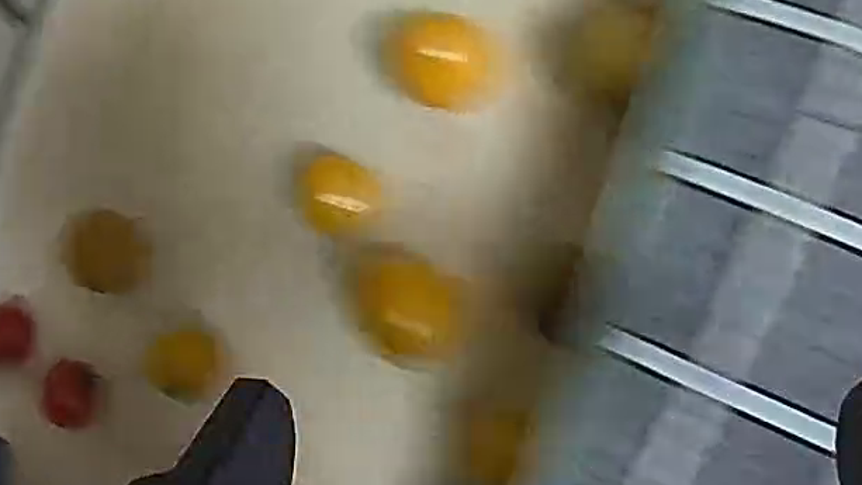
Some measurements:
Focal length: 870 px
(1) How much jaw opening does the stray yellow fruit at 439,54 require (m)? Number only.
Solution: 0.029
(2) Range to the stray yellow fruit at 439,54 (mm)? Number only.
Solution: 206
